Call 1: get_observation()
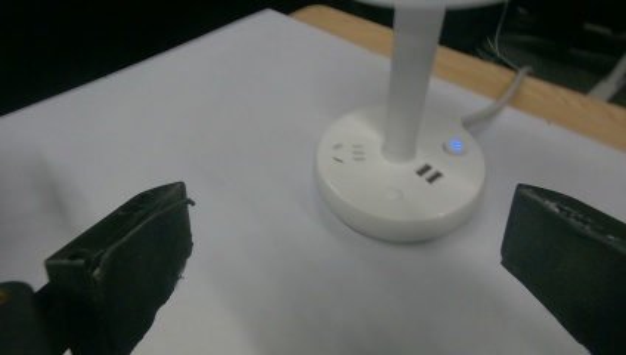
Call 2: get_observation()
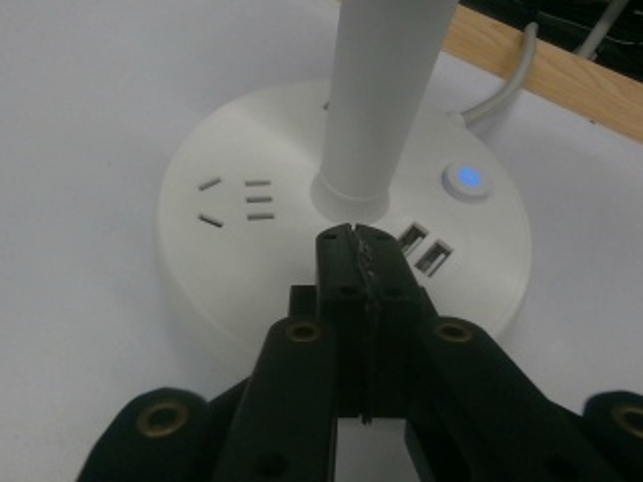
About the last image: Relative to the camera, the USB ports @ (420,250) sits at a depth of 5.0 inches.
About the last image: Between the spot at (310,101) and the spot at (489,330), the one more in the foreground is the spot at (489,330).
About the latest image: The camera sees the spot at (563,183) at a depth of 7.7 inches.
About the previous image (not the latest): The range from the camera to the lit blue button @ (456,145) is 8.8 inches.
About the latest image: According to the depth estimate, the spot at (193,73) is 8.1 inches from the camera.
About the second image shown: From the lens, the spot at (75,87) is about 7.5 inches away.
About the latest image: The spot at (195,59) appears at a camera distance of 8.4 inches.
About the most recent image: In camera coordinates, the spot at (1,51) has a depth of 7.9 inches.
